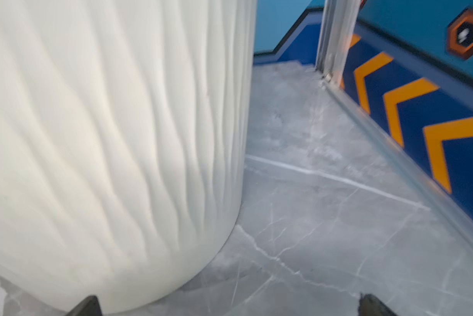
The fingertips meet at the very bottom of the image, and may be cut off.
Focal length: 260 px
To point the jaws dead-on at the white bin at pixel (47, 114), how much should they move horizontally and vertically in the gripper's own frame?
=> 5.8 cm to the left / 6.3 cm up
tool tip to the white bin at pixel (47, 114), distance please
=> 8.8 cm
